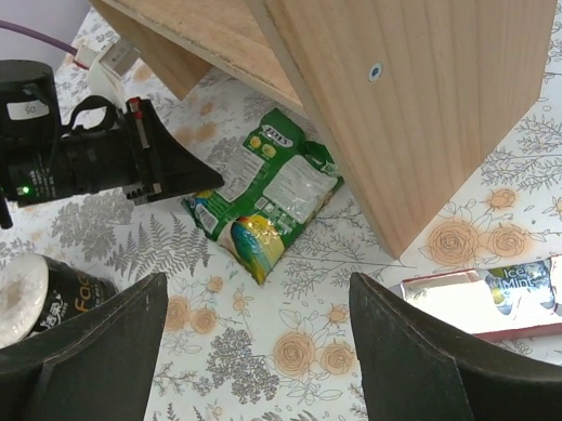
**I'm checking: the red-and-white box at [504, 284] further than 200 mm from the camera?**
Yes

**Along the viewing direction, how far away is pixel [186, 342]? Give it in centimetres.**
Around 43.3 cm

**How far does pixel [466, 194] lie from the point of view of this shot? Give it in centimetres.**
Around 38.7 cm

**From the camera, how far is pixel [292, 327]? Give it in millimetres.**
Around 396 mm

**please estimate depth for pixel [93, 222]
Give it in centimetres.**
Around 57.0 cm

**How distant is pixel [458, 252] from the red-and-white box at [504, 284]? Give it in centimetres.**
Around 6.3 cm

